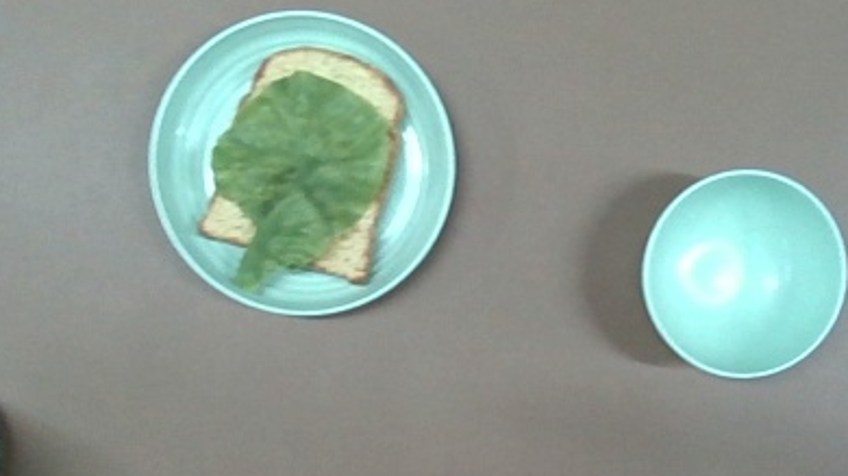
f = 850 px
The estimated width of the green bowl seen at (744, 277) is 13.5 centimetres.
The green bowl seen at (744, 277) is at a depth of 59.0 centimetres.
